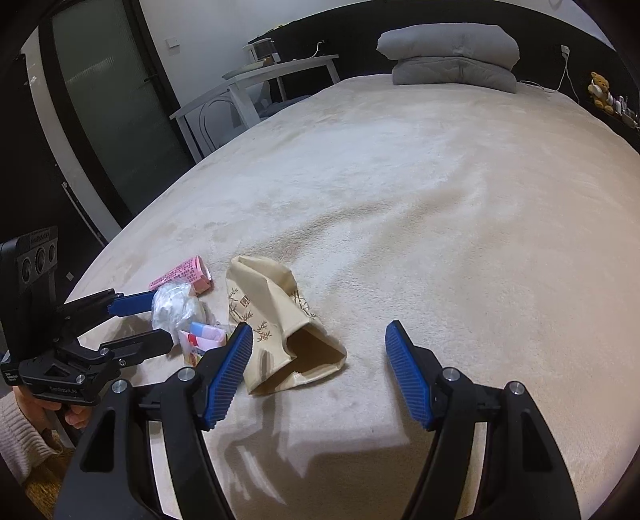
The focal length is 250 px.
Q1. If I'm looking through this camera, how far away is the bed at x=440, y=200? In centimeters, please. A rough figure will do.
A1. 20 centimeters.

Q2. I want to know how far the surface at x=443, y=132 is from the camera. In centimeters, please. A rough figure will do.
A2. 32 centimeters.

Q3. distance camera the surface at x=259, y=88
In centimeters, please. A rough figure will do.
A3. 150 centimeters.

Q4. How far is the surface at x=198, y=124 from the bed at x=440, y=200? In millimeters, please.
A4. 1429 millimeters.

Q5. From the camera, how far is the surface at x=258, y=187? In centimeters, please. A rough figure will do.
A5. 33 centimeters.

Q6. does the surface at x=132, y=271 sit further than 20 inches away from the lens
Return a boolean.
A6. False

